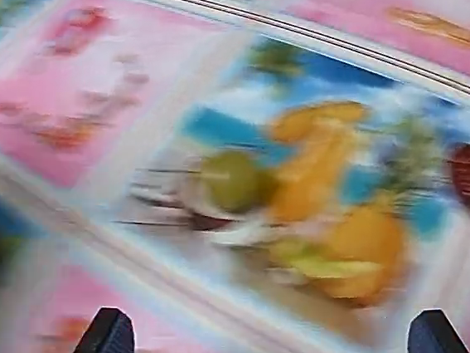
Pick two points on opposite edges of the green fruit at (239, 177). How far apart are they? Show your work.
True size ≈ 2.4 cm
Endpoints: (206, 194), (262, 167)
Size in the image = √((262 − 206)² + (194 − 167)²) = 62 px
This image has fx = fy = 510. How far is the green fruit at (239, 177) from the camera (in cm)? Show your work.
Distance from the camera = focal length × true size ÷ size in the image = 510 × 2.4 ÷ 62 = 19.7 cm
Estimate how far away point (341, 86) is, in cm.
24.3
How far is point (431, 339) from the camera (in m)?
0.101
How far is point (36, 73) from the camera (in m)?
0.270
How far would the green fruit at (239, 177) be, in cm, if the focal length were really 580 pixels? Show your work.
Distance from the camera = focal length × true size ÷ size in the image = 580 × 2.4 ÷ 62 = 22.5 cm
